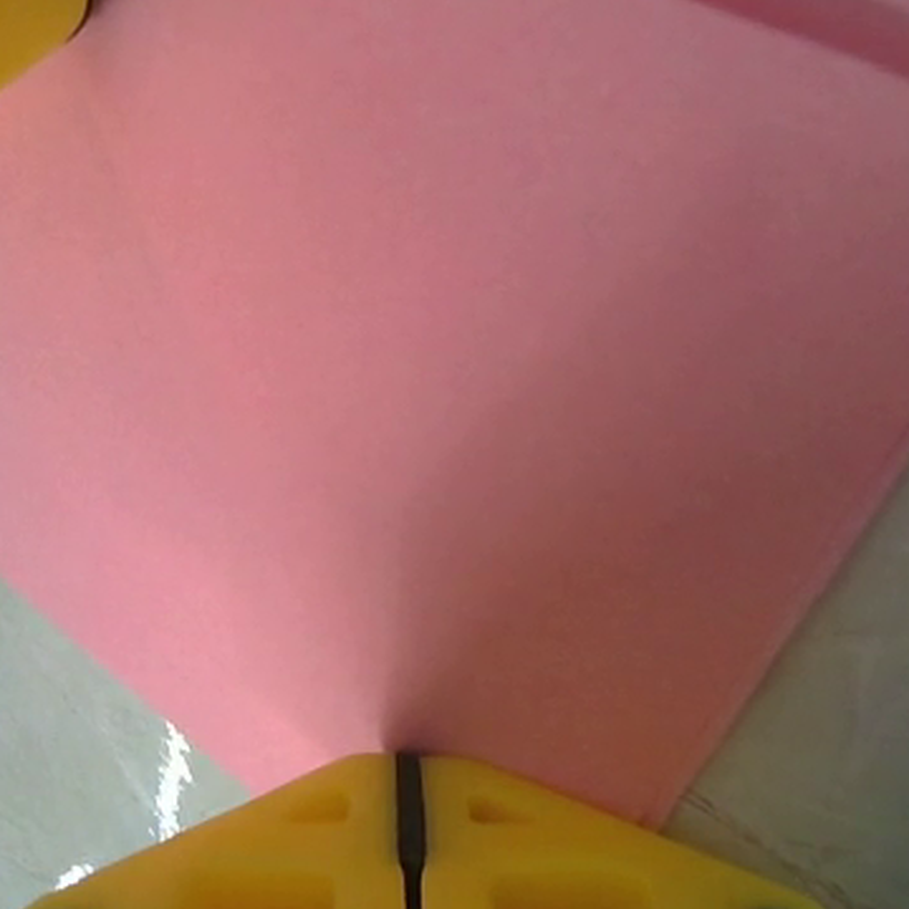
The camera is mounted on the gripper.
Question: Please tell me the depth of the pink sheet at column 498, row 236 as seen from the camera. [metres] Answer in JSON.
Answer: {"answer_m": 0.066}

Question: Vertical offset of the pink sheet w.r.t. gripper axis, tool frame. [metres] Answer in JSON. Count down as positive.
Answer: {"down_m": -0.055}

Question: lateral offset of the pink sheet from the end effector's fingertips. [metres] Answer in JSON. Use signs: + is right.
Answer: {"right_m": 0.005}

